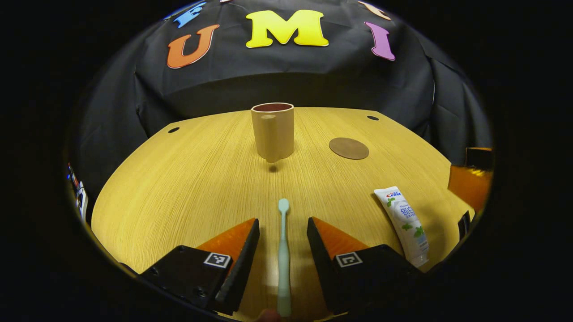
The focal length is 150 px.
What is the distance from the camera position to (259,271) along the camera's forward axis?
0.108 m

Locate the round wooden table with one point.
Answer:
(178, 188)

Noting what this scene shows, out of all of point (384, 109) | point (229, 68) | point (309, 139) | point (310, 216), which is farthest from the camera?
point (384, 109)

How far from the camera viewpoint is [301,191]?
198 millimetres

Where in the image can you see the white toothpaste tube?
(404, 223)

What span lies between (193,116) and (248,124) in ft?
1.159

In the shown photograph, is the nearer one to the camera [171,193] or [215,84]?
[171,193]

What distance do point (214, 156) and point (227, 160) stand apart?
1.47 inches

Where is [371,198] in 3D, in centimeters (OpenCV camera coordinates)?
(12.7, 5.6, 17.9)

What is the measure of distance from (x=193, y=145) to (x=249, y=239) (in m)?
0.325

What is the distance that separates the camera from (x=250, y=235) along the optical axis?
0.358 feet

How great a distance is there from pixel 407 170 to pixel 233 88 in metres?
0.648

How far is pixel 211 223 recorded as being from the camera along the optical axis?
0.499 feet

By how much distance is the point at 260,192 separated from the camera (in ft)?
0.650

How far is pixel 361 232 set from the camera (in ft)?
0.459

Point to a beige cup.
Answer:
[272, 131]

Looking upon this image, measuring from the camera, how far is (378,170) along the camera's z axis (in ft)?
0.746

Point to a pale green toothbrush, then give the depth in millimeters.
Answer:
[284,255], 120 millimeters

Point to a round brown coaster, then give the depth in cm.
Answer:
(348, 148), 28.2 cm

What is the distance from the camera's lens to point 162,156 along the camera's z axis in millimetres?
274

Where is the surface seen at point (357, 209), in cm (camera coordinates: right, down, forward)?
(9.8, 6.8, 16.7)
